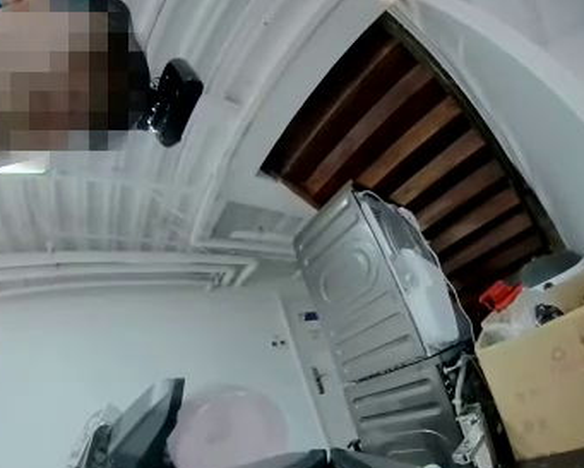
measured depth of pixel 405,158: 5.7 feet.
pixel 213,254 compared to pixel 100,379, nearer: Pixel 100,379.
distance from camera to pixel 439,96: 5.0 feet.
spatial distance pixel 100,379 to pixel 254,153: 6.7 feet.
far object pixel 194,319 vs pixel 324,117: Pixel 194,319.
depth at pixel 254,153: 5.8 feet.
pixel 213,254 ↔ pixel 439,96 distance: 7.1 feet.
